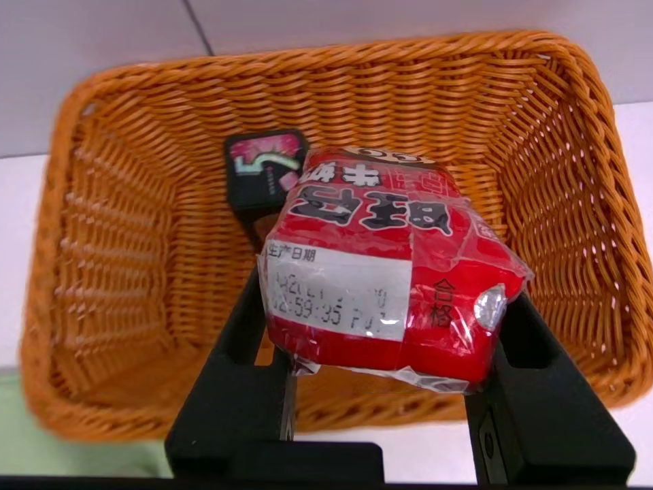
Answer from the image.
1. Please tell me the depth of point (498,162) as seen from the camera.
293 millimeters
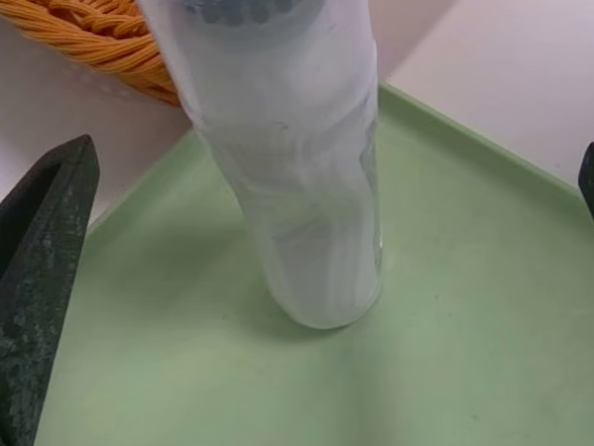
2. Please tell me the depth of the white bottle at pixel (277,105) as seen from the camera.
114 millimeters
